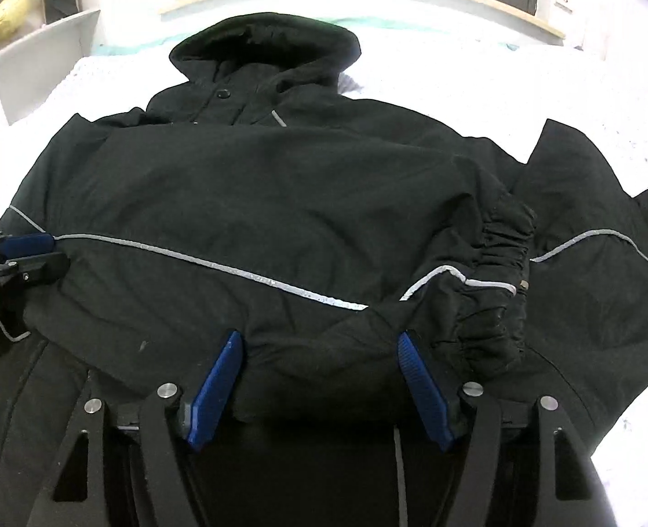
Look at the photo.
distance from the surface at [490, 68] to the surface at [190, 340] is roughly 686 millimeters
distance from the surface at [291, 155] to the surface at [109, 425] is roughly 135 millimeters
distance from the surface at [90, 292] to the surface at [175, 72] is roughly 601 millimeters
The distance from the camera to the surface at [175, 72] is 456 millimeters.
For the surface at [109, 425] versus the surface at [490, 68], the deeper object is the surface at [490, 68].
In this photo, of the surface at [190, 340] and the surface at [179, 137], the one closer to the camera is the surface at [190, 340].
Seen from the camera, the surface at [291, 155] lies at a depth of 131 millimeters.
